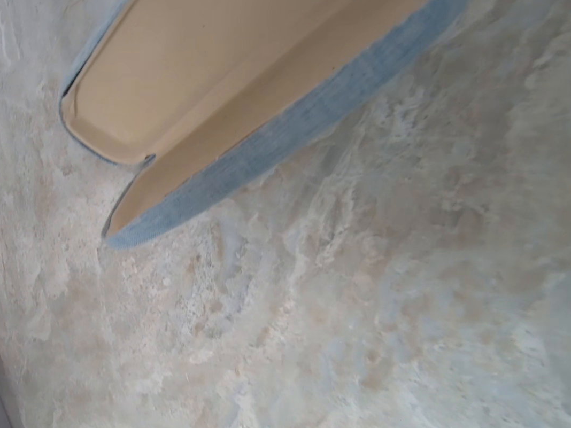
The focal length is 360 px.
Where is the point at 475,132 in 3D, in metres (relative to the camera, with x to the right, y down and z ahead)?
(0.064, -0.026, 0.153)

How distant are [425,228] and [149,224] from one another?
11.1cm

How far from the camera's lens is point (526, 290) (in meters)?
0.149

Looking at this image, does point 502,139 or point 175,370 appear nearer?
point 502,139

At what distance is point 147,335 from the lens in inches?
8.68

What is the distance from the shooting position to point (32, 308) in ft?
0.860

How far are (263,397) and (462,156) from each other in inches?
5.42

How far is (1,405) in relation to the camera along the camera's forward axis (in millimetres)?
281

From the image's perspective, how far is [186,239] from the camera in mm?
204

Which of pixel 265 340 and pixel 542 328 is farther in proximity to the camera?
pixel 265 340

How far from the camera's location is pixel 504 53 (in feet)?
0.489

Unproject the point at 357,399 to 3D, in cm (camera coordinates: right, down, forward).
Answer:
(3.1, 7.9, 17.1)

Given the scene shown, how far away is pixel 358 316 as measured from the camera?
0.170 meters

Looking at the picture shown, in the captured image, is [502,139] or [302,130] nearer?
[302,130]

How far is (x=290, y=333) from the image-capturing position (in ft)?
0.599

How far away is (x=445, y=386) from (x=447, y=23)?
12.1 centimetres

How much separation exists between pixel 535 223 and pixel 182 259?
157 mm

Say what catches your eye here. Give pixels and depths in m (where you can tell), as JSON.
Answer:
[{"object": "blue glasses case", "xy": [228, 46]}, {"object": "bench", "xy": [249, 329], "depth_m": 0.191}]
